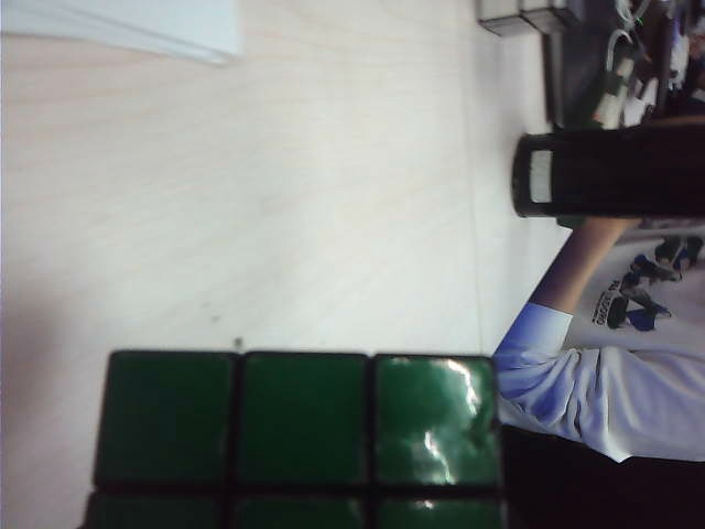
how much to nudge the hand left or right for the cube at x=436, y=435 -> Approximately 2.1 cm to the right.
